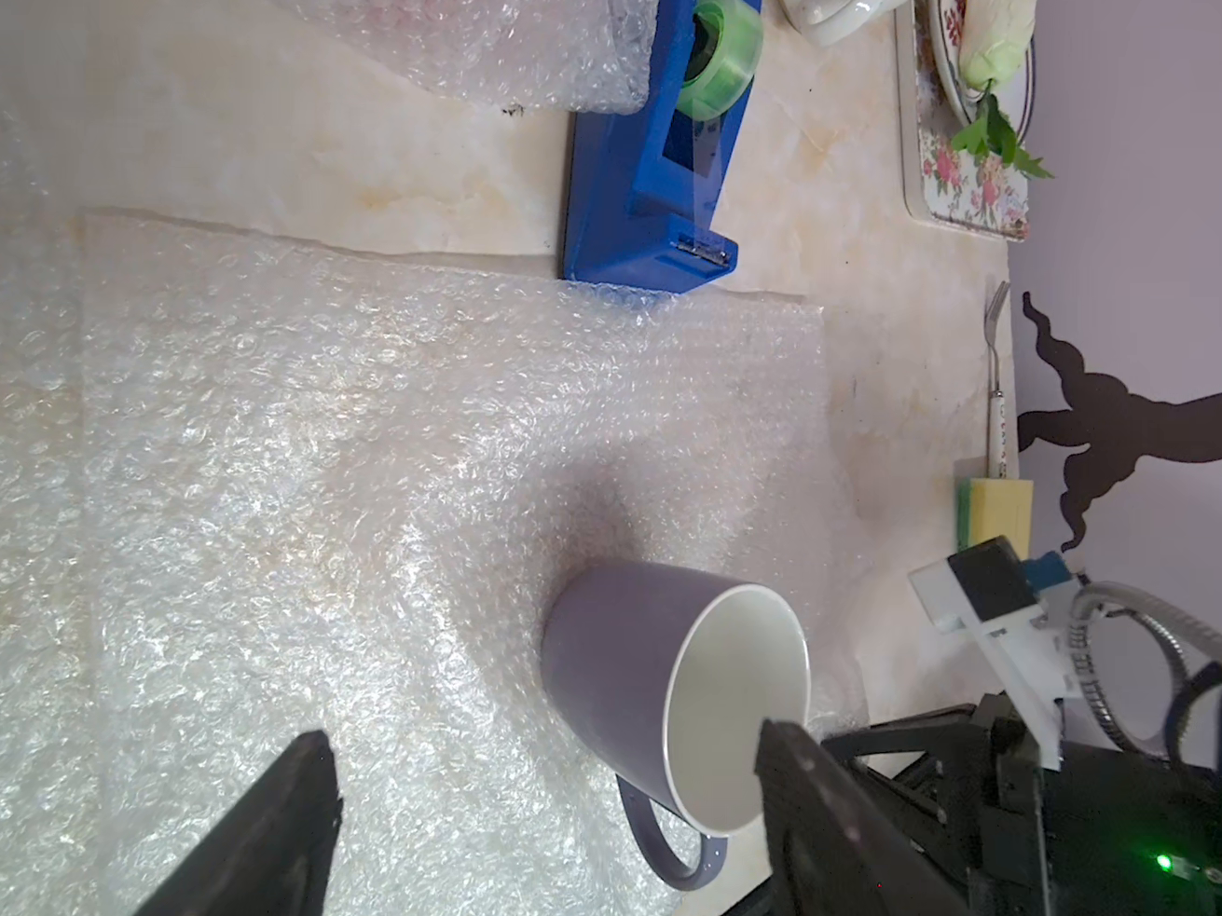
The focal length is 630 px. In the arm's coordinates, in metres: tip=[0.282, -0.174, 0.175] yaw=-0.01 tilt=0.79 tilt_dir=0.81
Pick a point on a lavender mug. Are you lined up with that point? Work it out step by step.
Lavender mug: at (673, 651)
Spot straight below the gripper: (291, 602)
Gap right in the image ≈ 0.113 m
Gap up in the image ≈ -0.017 m
Image right, in the arm's axes = (cos(yaw), sin(yaw)) = (cos(-0.01), sin(-0.01)) = (1.000, -0.010)
Image up, in the arm's axes = (-sin(yaw), cos(yaw)) = (0.010, 1.000)
Move = gap right * image right + gap up * image up = 0.113 * (1.000, -0.010) + (-0.017) * (0.010, 1.000) = (0.113, -0.018) m
Target = tip + move = (0.282, -0.174) + (0.113, -0.018) = (0.395, -0.192) m
Distance to move = sqrt(0.113^2 + (-0.018)^2) = 0.114 m
Lined up (within 0.02 m)? 0.114 >= 0.02, so no
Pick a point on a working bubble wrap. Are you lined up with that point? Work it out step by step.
Working bubble wrap: at (375, 442)
Spot straight below the gripper: (291, 602)
Gap right in the image ≈ 0.029 m
Gap up in the image ≈ 0.055 m
Image right, in the arm's axes = (cos(yaw), sin(yaw)) = (cos(-0.01), sin(-0.01)) = (1.000, -0.010)
Image up, in the arm's axes = (-sin(yaw), cos(yaw)) = (0.010, 1.000)
Move = gap right * image right + gap up * image up = 0.029 * (1.000, -0.010) + 0.055 * (0.010, 1.000) = (0.030, 0.055) m
Target = tip + move = (0.282, -0.174) + (0.030, 0.055) = (0.312, -0.119) m
Distance to move = sqrt(0.030^2 + 0.055^2) = 0.063 m
Lined up (within 0.02 m)? 0.063 >= 0.02, so no
